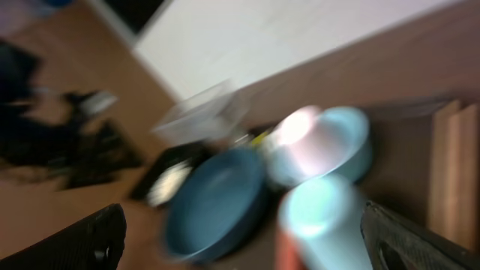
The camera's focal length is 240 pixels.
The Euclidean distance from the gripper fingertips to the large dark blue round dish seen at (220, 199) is 34.3 cm.
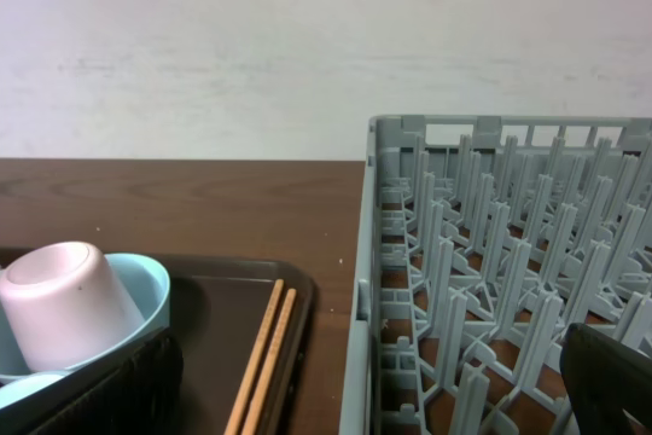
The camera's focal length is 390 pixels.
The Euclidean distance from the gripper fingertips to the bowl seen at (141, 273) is 28.5 cm.
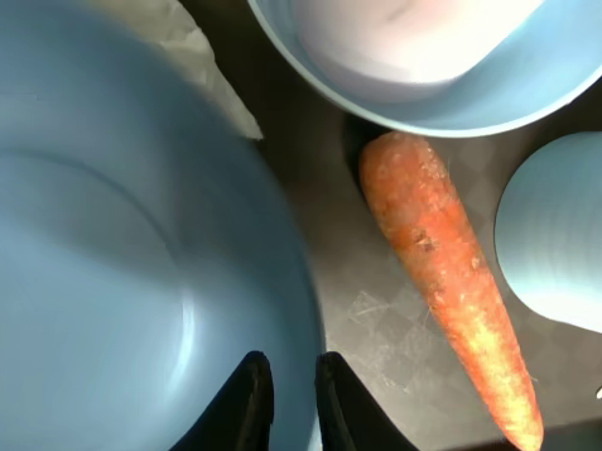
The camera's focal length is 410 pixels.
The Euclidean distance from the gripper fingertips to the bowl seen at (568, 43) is 12.0 cm.
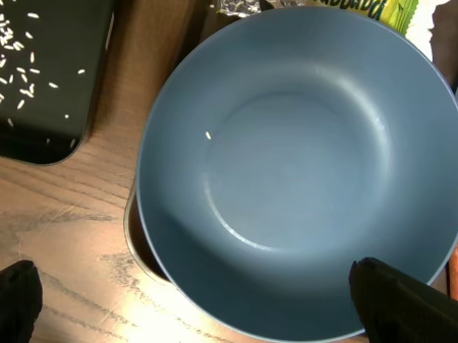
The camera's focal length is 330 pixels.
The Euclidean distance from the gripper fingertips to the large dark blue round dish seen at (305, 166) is 17.1 cm.
